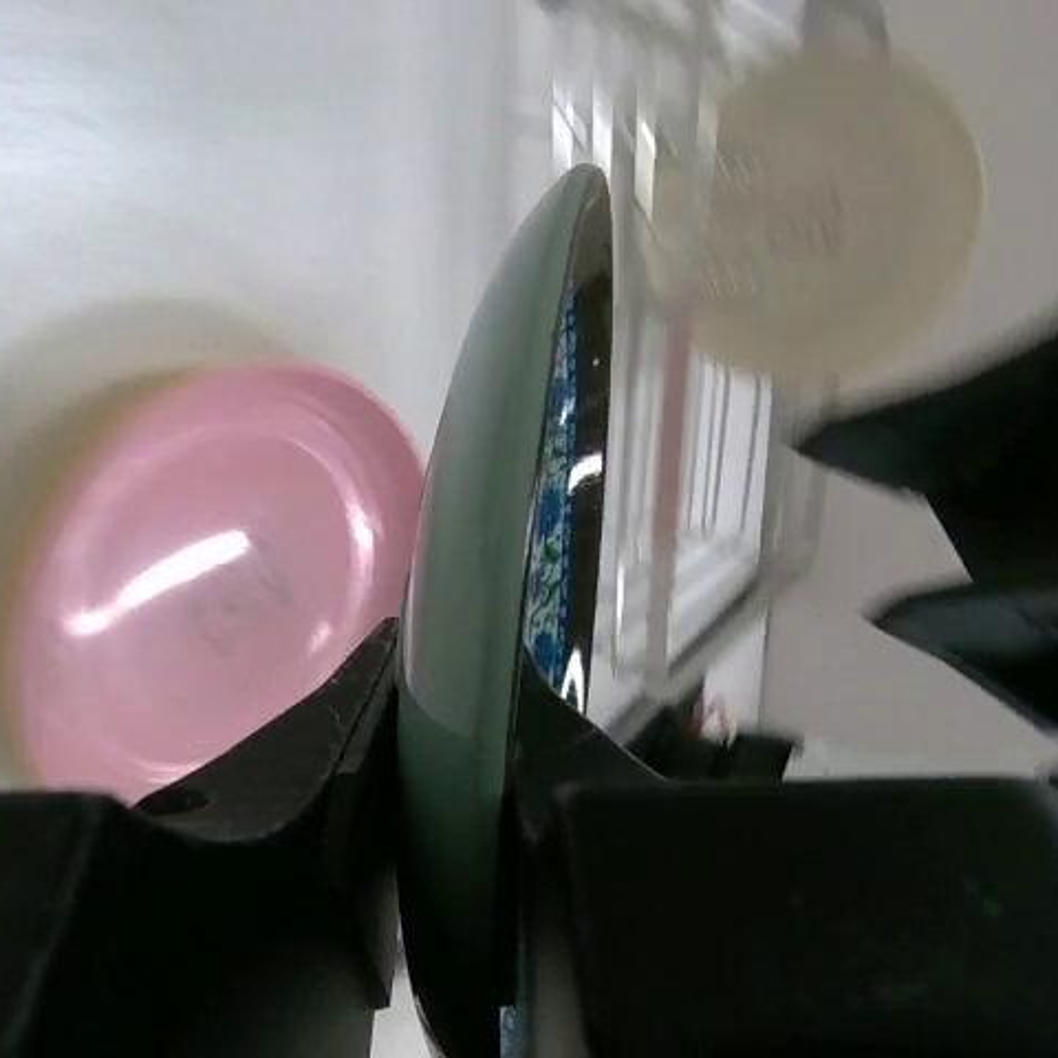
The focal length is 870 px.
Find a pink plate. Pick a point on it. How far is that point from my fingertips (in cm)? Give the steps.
Where the fingertips would meet: at (441, 635), depth ≈ 14.9 cm
Pink plate: at (221, 549), depth ≈ 33.6 cm
Ahead = object depth - fingertip depth = 33.6 - 14.9 = 18.7 cm
Right of the fingertips ≈ -9.3 cm
Down from the fingertips ≈ -1.3 cm
Distance = √(ahead² + right² + down²) = √(18.7² + (-9.3)² + (-1.3)²) = 20.9 cm
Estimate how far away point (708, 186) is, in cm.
55.6
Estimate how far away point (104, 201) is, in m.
0.28
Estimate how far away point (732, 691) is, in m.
0.98
